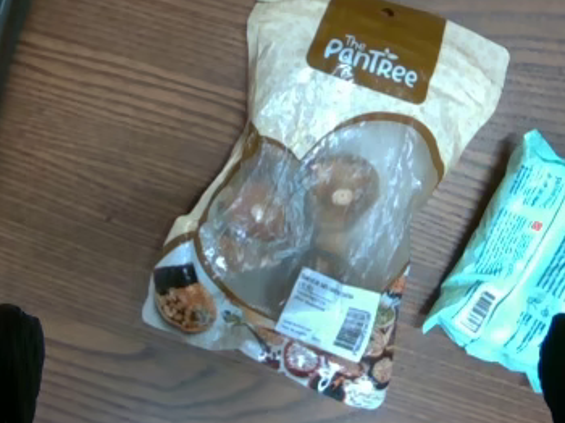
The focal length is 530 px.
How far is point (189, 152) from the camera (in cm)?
31.7
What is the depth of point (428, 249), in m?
0.31
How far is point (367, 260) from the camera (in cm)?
28.0
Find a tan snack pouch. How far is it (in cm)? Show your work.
Pixel: (375, 79)
Endpoints: (258, 360), (394, 4)
Size in the image = sqrt((394 - 258)**2 + (360 - 4)**2) = 381 px
True size ~ 21.7 cm
Depth = focal length * true size / size in the image = 530 * 21.7 / 381 = 30.2 cm
